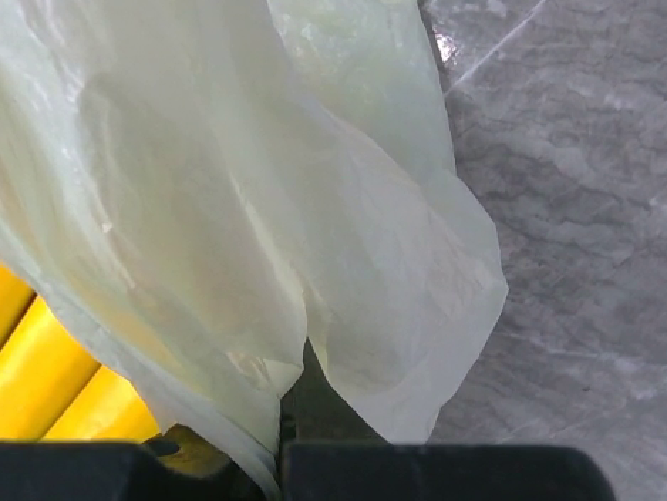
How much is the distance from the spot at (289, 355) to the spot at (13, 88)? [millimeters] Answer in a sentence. In the real scene, the spot at (289, 355) and the spot at (13, 88) are separated by 70 millimeters, point to point.
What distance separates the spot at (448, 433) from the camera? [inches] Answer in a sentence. The spot at (448, 433) appears at a camera distance of 10 inches.
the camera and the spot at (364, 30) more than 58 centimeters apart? No
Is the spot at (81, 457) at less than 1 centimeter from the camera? No
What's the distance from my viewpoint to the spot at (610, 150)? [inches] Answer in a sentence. The spot at (610, 150) appears at a camera distance of 9 inches.
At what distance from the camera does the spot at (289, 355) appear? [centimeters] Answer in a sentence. The spot at (289, 355) lies at roughly 12 centimeters from the camera.
